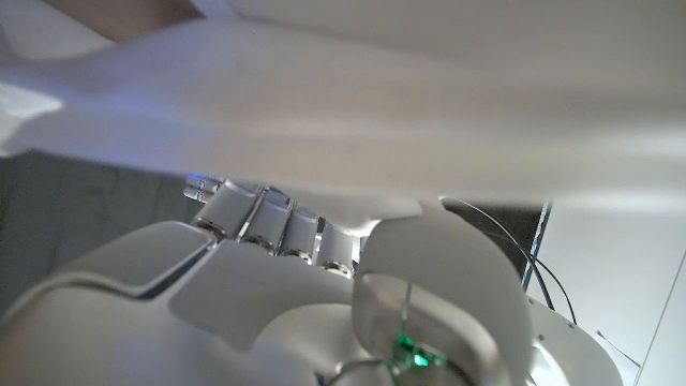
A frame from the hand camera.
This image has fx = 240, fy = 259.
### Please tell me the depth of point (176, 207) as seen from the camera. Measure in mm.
838

